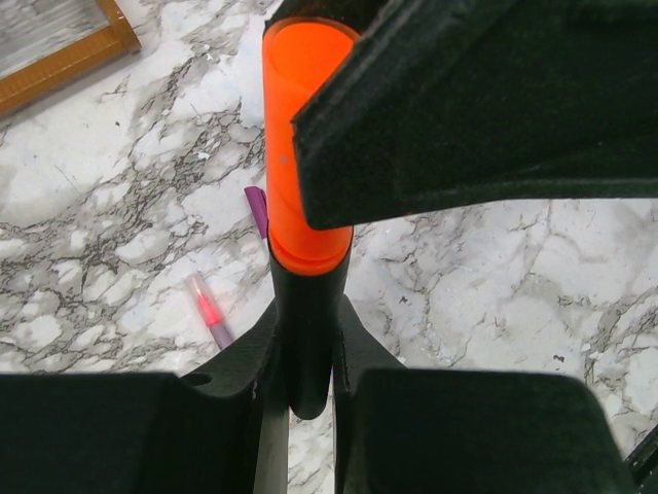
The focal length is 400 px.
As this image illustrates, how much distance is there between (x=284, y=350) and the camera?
102 mm

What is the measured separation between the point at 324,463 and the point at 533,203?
0.881 ft

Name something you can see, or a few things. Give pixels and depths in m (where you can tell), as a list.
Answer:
- pale pink cap [209, 309]: 0.293 m
- magenta cap [257, 211]: 0.305 m
- short black marker [308, 329]: 0.096 m
- bright orange cap [285, 144]

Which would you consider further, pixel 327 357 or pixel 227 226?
pixel 227 226

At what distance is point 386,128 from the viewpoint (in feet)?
0.15

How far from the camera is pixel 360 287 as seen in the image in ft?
1.03

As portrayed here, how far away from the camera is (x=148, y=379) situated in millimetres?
37

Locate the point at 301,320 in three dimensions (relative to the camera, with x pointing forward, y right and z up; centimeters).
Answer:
(9.3, -0.7, -1.6)

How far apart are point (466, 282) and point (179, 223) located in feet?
0.76

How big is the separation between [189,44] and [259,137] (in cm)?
9.9

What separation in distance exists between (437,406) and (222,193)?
0.30 meters

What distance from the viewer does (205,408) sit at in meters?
0.04

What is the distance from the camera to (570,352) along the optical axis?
0.33m

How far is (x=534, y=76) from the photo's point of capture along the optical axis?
1.72 inches

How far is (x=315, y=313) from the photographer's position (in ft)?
0.30

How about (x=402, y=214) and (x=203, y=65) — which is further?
(x=203, y=65)

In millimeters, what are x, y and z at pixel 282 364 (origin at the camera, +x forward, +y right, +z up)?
(102, -13, -29)

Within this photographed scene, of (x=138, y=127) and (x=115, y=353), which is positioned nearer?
(x=115, y=353)
